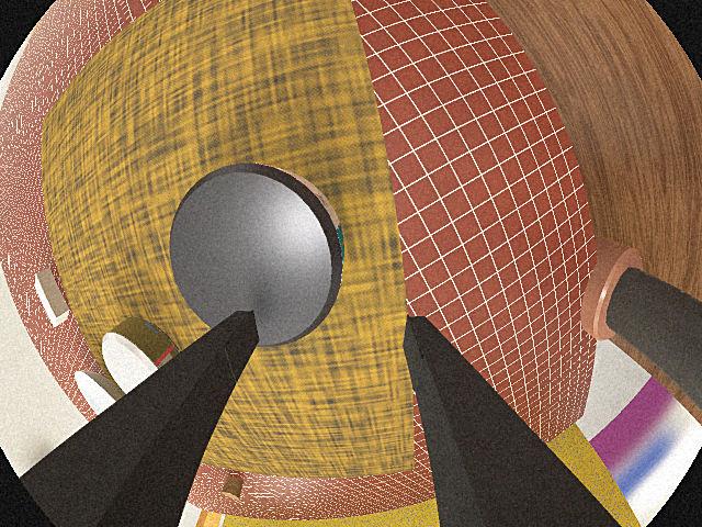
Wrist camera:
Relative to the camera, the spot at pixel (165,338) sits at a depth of 14.1 cm.
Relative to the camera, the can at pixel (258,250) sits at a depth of 9.3 cm.
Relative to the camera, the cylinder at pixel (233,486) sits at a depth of 20.7 cm.
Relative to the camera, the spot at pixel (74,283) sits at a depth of 13.8 cm.
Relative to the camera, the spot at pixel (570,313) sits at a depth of 14.4 cm.
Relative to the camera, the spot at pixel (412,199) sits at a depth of 12.1 cm.
